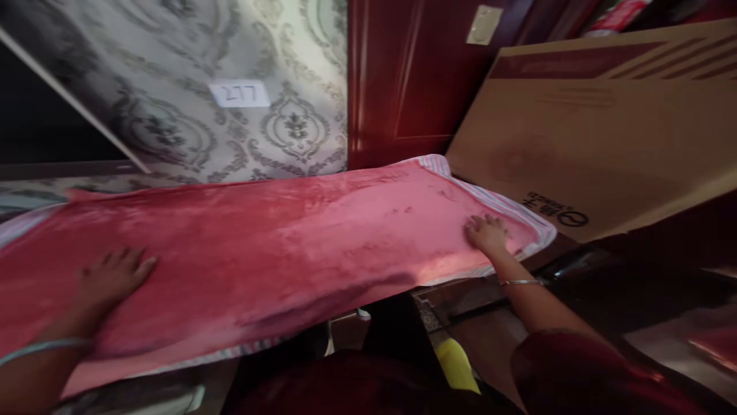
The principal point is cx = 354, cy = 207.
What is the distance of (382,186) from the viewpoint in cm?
68.1

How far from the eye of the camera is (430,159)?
87.8 cm

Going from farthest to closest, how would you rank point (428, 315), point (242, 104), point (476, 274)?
point (428, 315)
point (476, 274)
point (242, 104)

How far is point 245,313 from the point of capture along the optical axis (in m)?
0.32

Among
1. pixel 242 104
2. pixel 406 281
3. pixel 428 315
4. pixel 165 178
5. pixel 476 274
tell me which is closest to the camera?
pixel 406 281

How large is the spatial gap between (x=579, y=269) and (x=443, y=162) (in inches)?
32.31

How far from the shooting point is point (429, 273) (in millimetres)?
431

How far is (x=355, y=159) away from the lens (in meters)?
0.77

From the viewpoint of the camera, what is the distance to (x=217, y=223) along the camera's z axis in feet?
1.60

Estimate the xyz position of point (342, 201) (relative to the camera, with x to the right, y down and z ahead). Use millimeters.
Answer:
(-39, -25, 588)

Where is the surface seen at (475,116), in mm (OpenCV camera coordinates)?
(431, -428, 665)

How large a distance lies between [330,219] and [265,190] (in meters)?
0.28

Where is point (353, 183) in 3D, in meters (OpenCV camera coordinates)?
(-0.007, -0.117, 0.690)

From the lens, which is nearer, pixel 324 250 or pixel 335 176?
pixel 324 250

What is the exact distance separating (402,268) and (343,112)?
2.112 feet

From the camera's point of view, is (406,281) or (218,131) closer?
(406,281)

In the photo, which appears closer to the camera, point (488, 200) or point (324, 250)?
point (324, 250)

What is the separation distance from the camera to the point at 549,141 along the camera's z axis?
49.7cm

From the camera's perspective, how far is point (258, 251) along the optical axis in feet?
1.38

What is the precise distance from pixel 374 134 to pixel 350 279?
2.079 feet

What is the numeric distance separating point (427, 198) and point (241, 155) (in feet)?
2.16

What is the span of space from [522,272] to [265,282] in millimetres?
493

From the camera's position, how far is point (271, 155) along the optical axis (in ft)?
2.15
